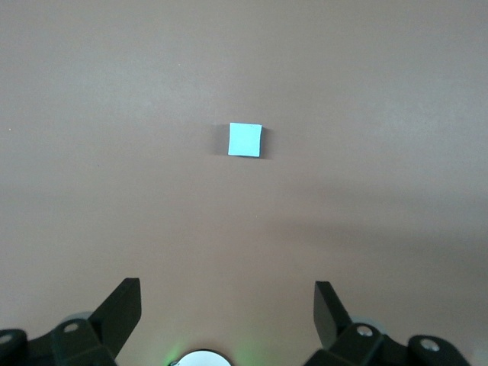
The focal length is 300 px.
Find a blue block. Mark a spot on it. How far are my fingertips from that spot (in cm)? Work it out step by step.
Where the fingertips would meet: at (227, 298), depth: about 16.4 cm
Blue block: at (245, 140), depth: about 55.1 cm
Forward = object depth - fingertip depth = 55.1 - 16.4 = 38.7 cm
Right of the fingertips: about 0.8 cm
Down from the fingertips: about -14.7 cm
Straight-line distance = sqrt(forward^2 + right^2 + down^2) = sqrt(38.7^2 + 0.8^2 + (-14.7)^2) = 41.4 cm
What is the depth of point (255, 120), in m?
0.600
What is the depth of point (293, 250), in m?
0.642
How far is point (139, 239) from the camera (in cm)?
64.6
